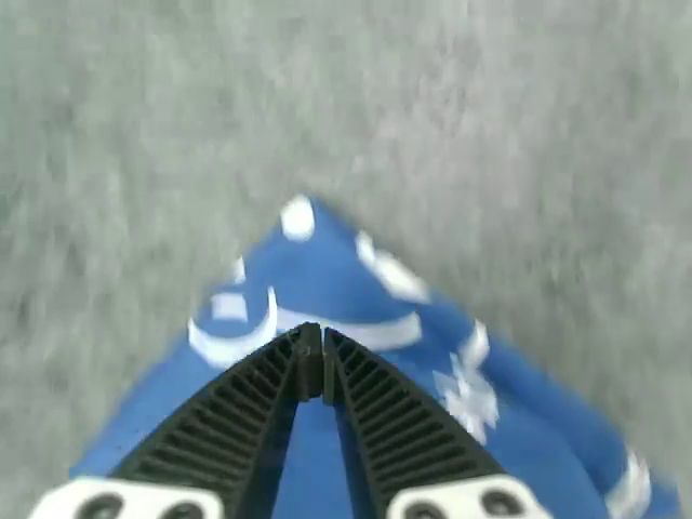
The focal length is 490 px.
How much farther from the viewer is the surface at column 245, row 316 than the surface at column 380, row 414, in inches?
Depth difference is 2.1 inches.
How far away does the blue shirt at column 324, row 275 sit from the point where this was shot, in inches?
6.0 inches or so.
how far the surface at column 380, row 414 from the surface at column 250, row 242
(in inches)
Somewhere around 3.1 inches.
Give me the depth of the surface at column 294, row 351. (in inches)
Depth: 4.7 inches.
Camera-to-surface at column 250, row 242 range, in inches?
6.2 inches from the camera.
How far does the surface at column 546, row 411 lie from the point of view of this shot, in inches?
Around 6.4 inches.
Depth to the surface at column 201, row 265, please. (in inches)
Roughly 6.1 inches.
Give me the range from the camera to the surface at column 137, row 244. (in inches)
That's 6.0 inches.
